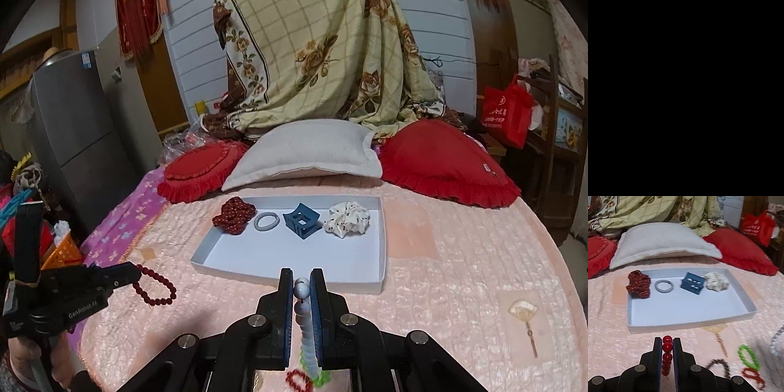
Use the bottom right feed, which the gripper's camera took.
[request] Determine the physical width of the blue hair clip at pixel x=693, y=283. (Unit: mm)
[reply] 64 mm or so.
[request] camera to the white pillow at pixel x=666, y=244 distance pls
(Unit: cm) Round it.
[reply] 46 cm from the camera.
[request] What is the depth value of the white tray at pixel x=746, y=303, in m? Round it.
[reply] Its depth is about 0.36 m.
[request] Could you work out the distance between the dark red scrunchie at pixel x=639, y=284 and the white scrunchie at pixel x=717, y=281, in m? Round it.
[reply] roughly 0.23 m
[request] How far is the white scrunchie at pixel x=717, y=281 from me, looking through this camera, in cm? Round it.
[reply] I'd say 39 cm.
